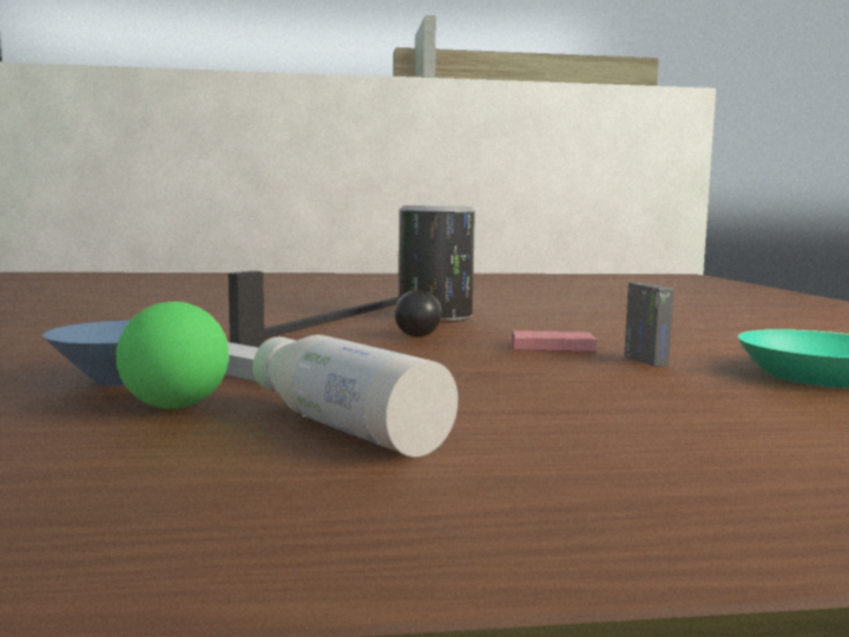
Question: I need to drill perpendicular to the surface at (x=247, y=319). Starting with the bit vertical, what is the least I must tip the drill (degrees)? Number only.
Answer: 90

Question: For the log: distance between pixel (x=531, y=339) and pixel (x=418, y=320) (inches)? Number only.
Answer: 3.7

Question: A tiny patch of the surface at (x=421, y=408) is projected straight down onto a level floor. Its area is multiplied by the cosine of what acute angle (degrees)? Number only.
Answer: 90

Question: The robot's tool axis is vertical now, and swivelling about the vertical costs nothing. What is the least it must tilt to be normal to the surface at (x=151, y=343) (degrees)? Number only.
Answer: 67

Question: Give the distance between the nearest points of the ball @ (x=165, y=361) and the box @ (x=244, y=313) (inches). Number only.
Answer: 3.6

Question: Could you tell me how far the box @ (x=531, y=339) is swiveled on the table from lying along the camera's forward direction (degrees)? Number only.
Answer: 87

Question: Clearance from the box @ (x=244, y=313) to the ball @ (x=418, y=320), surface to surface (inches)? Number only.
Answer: 4.7

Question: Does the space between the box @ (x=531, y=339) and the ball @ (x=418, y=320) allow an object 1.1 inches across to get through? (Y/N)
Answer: Y

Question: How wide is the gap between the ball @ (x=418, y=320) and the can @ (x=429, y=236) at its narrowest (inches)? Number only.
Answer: 2.1

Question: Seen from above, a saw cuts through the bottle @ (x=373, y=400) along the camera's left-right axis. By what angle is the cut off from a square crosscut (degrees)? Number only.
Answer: 43

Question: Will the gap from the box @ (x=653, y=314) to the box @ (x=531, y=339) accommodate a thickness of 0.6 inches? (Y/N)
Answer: Y

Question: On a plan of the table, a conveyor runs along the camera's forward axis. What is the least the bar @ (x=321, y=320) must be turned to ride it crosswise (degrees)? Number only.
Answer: 66

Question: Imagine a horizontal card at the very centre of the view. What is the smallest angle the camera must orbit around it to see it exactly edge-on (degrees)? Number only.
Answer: 9

